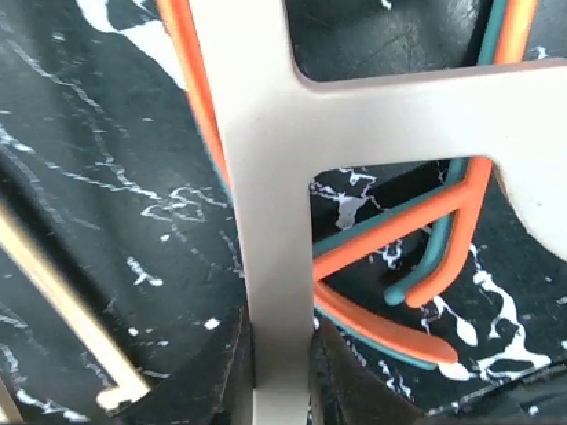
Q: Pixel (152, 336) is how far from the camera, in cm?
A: 22.0 cm.
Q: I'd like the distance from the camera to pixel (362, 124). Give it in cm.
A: 10.3 cm.
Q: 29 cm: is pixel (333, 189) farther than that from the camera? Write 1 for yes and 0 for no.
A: 0
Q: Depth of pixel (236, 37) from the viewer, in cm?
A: 9.4 cm.
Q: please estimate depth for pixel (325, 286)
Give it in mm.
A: 180 mm.
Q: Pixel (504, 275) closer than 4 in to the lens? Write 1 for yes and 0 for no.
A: 0
